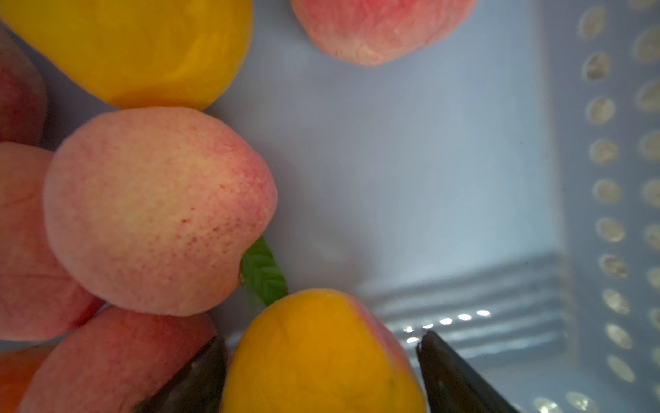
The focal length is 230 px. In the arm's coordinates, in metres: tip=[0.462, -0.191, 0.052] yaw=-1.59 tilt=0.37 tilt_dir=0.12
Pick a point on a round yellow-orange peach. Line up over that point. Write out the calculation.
Round yellow-orange peach: pixel (322, 357)
Going straight down, the gripper lands at: (327, 302)
Offset right in the picture ~ 0.002 m
Offset up in the picture ~ 0.017 m, ignoring height (the point only appears below the landing spot because of the viewpoint)
Picture right, in the arm's axes = (cos(yaw), sin(yaw)) = (cos(-1.59), sin(-1.59)) = (-0.019, -1.000)
Picture up, in the arm's axes = (-sin(yaw), cos(yaw)) = (1.000, -0.019)
Move = offset right * picture right + offset up * picture up = 0.002 * (-0.019, -1.000) + 0.017 * (1.000, -0.019) = (0.017, -0.002) m
Target = tip + move = (0.462, -0.191) + (0.017, -0.002) = (0.479, -0.193) m
Distance to move = sqrt(0.017**2 + (-0.002)**2) = 0.017 m
Lined up before the move (within 0.02 m)? 0.017 < 0.02, so yes
